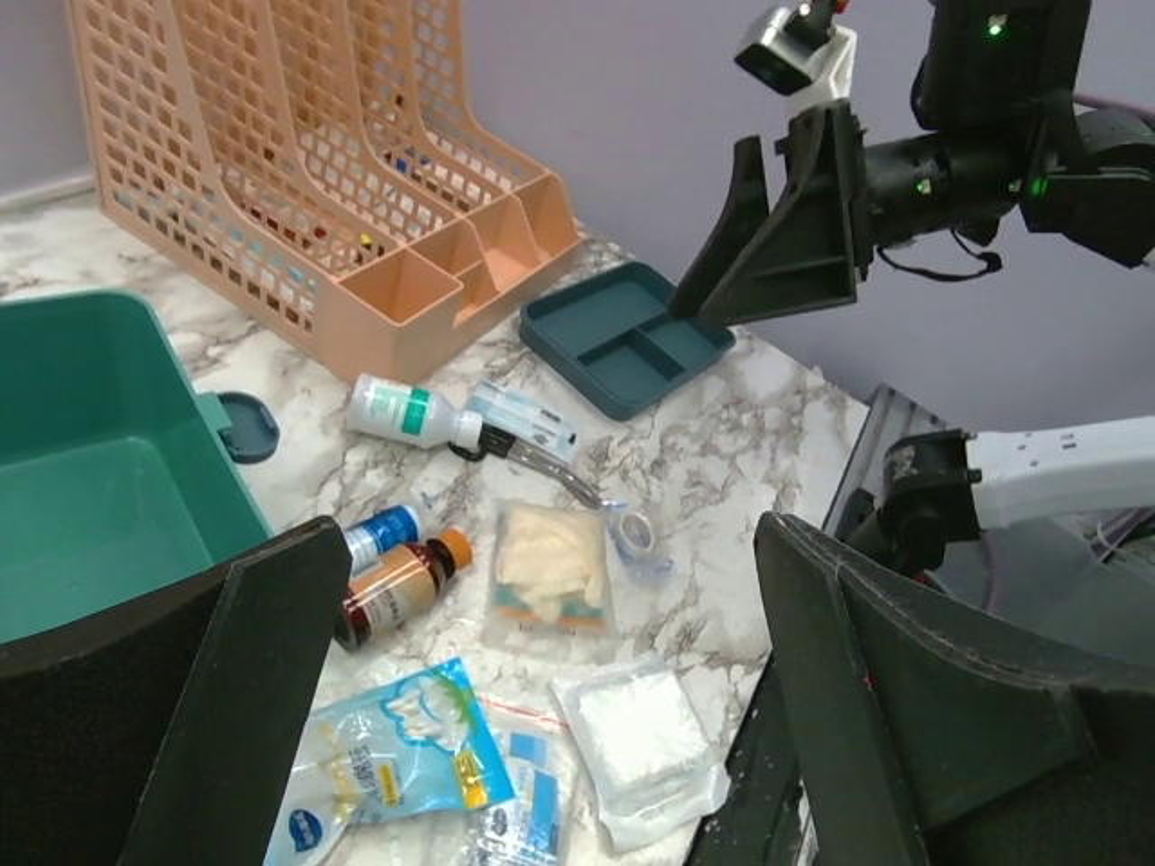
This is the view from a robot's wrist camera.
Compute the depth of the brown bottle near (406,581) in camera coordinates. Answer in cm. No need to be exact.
Maybe 44 centimetres.
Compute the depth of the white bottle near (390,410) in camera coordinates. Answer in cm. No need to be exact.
Maybe 53 centimetres.
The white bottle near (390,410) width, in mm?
41 millimetres or so.
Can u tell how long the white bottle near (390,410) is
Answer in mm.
It comes to about 99 millimetres.
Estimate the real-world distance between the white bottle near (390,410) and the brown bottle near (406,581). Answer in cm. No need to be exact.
The distance is about 15 centimetres.
